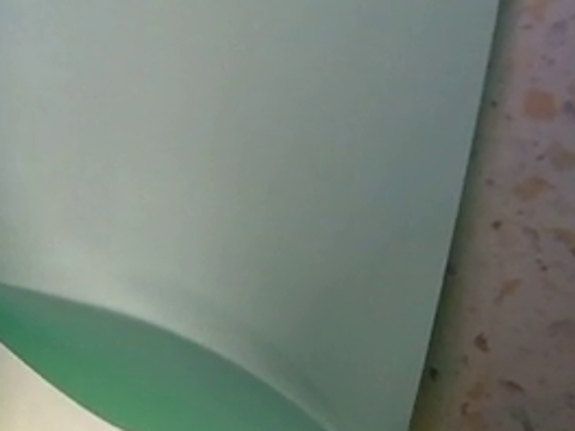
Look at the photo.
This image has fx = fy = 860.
**What is the depth value of the spot at pixel [16, 297]?
A: 20.2 cm B: 13.5 cm**
B: 13.5 cm

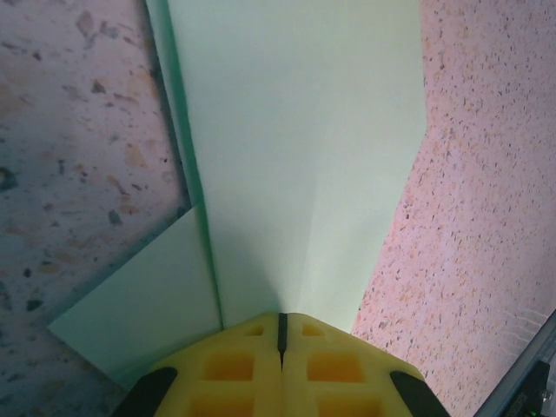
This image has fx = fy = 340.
**What is the depth value of the spot at pixel [433, 94]?
A: 12.8 cm B: 7.6 cm**
A: 12.8 cm

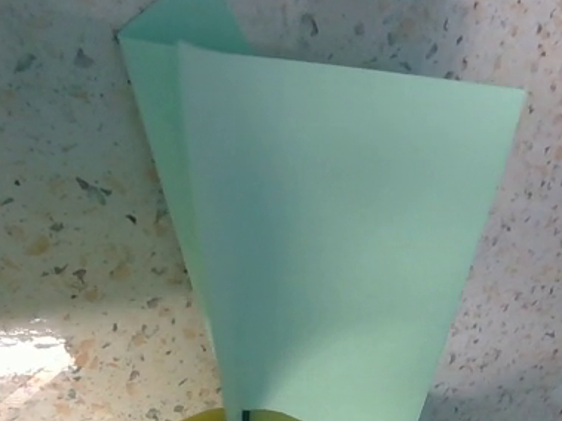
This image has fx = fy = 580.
**What is the depth value of the spot at pixel [470, 60]?
A: 8.2 cm B: 13.4 cm**
B: 13.4 cm

